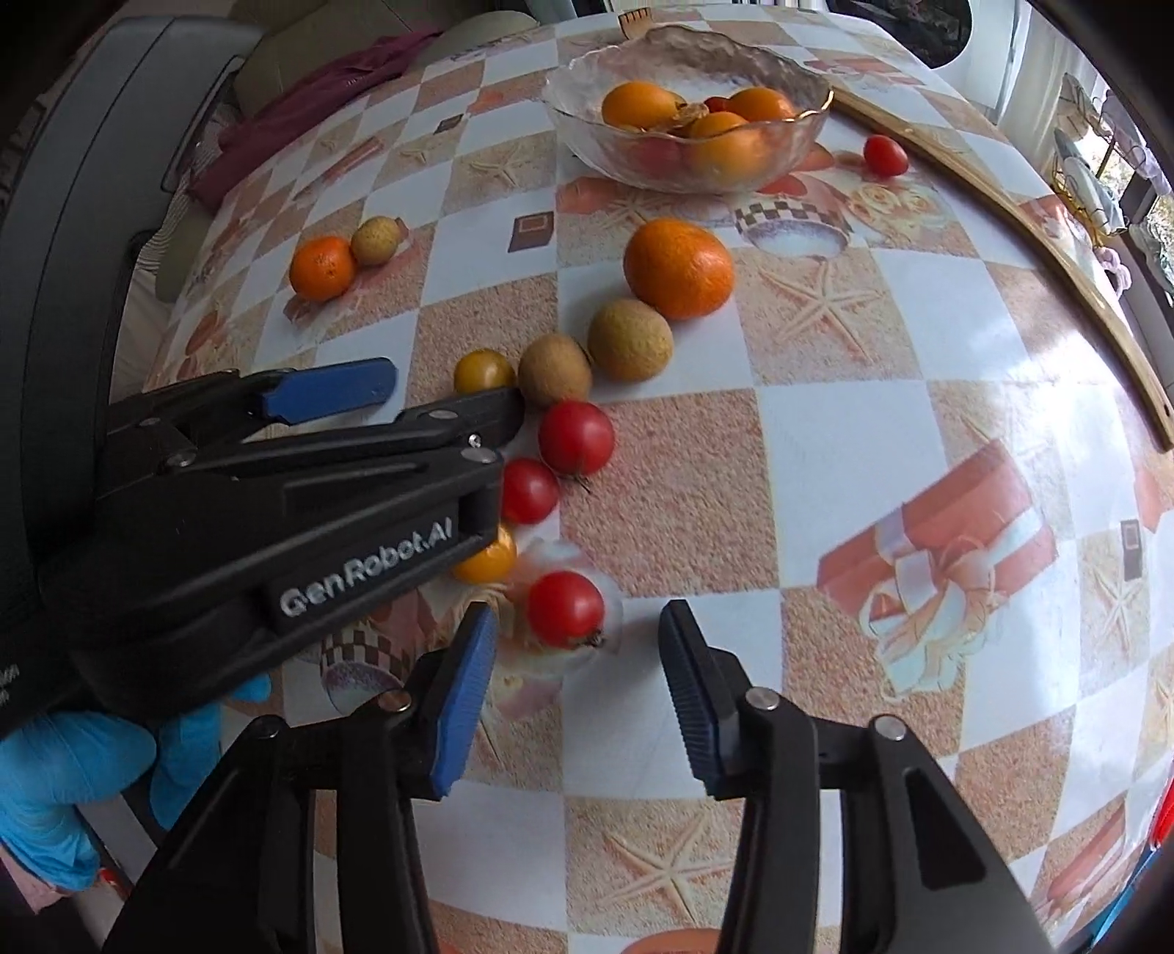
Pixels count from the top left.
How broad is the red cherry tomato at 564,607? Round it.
2 cm

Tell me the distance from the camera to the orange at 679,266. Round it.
12 cm

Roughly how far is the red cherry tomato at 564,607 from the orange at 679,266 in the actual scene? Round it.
10 cm

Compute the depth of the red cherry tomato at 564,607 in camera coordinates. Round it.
12 cm

